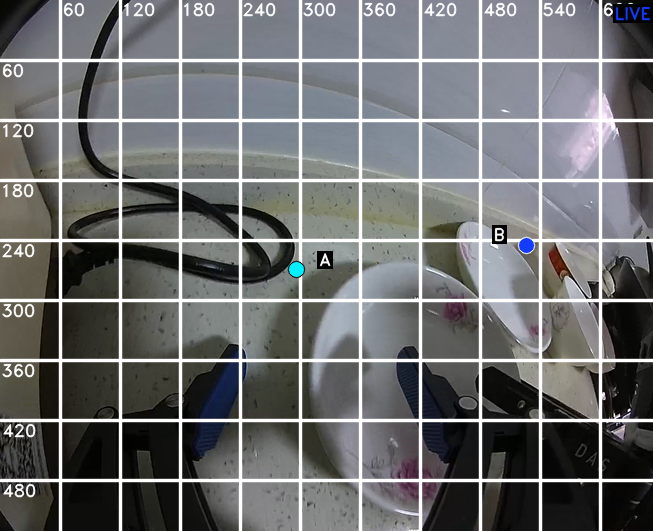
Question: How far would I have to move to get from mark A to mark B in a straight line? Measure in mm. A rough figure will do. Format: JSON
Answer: {"answer_mm": 377}

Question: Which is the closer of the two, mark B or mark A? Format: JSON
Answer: {"answer": "mark A"}

